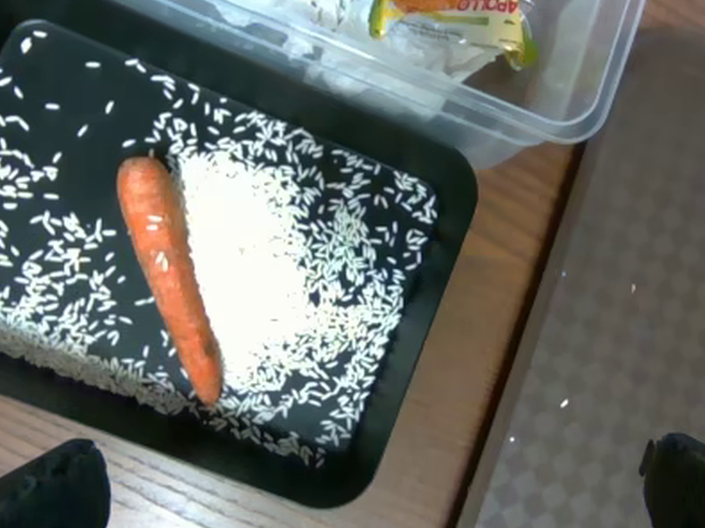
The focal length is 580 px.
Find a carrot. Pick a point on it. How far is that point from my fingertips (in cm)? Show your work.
Where the fingertips would meet: pixel (365, 468), depth ~ 9.5 cm
Carrot: pixel (150, 209), depth ~ 28.1 cm
Forward = object depth - fingertip depth = 28.1 - 9.5 = 18.6 cm
Right of the fingertips ~ -10.6 cm
Down from the fingertips ~ -6.0 cm
Straight-line distance = sqrt(forward**2 + right**2 + down**2) = sqrt(18.6**2 + (-10.6)**2 + (-6.0)**2) = 22.2 cm
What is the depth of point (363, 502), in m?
0.310
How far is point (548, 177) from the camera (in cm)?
34.2
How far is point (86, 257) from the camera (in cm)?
30.0
